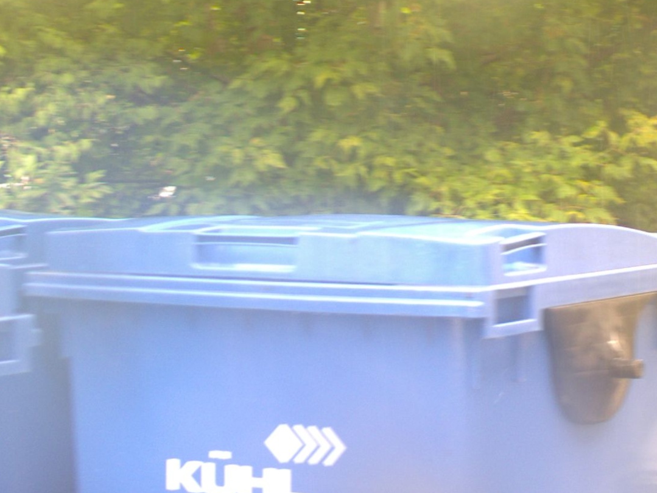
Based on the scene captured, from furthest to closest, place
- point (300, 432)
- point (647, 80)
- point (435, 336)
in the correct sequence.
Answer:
point (647, 80) → point (300, 432) → point (435, 336)

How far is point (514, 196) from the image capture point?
8.52m

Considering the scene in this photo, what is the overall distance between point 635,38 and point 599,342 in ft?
20.5

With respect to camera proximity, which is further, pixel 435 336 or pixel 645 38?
pixel 645 38

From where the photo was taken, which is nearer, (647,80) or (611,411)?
(611,411)

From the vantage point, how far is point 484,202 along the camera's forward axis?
334 inches

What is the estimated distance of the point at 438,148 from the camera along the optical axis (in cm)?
902

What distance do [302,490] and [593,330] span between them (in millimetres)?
673

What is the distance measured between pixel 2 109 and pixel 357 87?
4.86ft

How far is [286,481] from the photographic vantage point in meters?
4.30

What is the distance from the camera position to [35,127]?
8.72 metres

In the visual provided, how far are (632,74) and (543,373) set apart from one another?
6.16 m

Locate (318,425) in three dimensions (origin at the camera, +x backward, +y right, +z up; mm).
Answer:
(-4244, -20, -361)

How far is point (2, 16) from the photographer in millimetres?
8394

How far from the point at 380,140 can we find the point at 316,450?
477cm

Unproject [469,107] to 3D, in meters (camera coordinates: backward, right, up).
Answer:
(-9.95, 0.67, 0.66)

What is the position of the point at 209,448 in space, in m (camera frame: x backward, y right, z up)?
(-4.38, -0.25, -0.42)

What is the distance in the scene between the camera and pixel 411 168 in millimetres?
8707

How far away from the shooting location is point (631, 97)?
406 inches

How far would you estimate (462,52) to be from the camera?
9931mm

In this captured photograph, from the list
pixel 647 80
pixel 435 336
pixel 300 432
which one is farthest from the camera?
pixel 647 80

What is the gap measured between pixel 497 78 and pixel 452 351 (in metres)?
5.93
